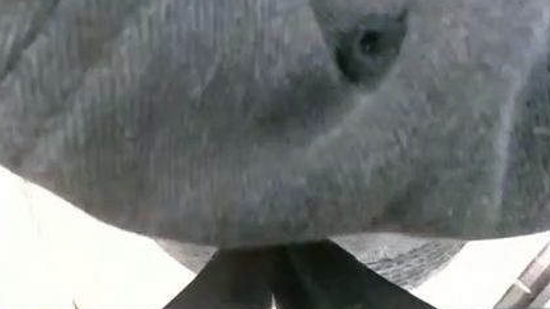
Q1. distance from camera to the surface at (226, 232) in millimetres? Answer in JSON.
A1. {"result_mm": 67}

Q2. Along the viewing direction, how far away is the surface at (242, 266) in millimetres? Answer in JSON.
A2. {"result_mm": 73}

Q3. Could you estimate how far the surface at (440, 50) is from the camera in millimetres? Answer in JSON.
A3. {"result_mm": 64}

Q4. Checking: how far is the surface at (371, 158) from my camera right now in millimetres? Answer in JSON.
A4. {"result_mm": 66}

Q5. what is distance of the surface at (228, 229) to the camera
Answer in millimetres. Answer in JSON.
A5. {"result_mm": 67}

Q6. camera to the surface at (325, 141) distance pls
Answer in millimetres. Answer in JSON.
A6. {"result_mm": 65}

